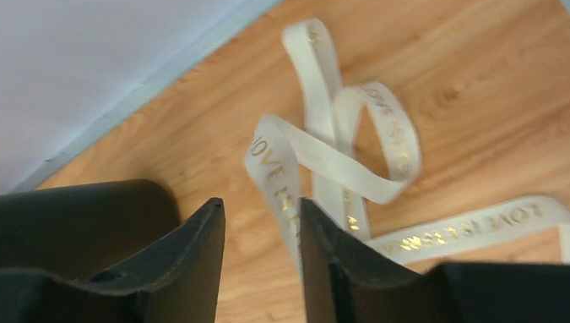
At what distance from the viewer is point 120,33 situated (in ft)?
1.065

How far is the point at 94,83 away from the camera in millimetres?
375

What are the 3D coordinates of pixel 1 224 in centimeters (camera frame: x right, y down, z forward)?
(-19.5, 4.3, 23.4)

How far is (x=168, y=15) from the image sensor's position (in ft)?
1.086

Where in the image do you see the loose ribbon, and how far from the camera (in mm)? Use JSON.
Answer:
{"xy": [329, 150], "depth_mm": 294}

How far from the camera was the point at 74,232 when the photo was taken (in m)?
0.275

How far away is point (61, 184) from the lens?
1.531ft

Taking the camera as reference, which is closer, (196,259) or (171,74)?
(196,259)

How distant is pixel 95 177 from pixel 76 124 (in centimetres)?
6.9

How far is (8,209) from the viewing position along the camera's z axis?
0.800 ft

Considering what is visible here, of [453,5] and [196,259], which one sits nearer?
[196,259]

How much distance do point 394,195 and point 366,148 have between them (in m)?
0.044

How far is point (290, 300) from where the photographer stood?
0.324 m

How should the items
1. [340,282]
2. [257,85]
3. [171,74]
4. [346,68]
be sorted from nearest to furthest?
1. [340,282]
2. [346,68]
3. [257,85]
4. [171,74]

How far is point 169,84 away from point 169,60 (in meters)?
0.026

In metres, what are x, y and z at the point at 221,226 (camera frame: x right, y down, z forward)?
(-0.025, 0.025, 0.140)

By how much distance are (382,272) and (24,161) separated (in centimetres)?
53.1

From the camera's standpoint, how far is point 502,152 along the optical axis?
261mm
